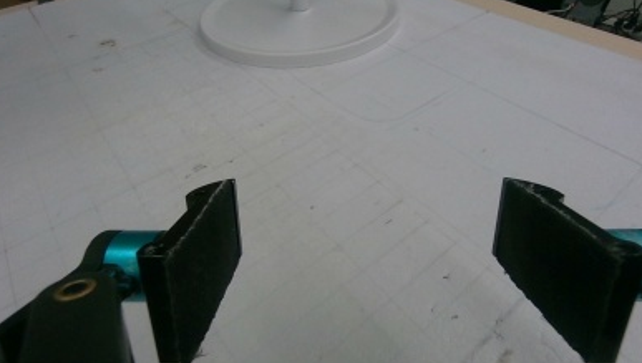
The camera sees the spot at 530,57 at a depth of 30.8 cm.
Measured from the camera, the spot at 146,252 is 7.0 cm away.
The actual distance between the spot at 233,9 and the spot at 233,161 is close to 23.8 cm.
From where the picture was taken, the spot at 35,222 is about 21.4 cm away.
